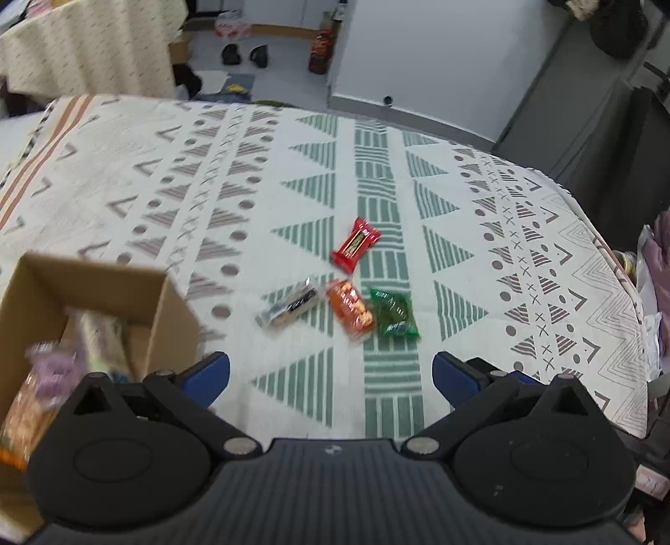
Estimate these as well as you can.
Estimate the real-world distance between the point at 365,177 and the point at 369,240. around 12.5 cm
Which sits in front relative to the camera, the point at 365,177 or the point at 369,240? the point at 369,240
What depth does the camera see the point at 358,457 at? around 5.6 cm
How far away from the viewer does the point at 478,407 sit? around 7.2 cm
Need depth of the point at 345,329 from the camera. around 29.2 cm
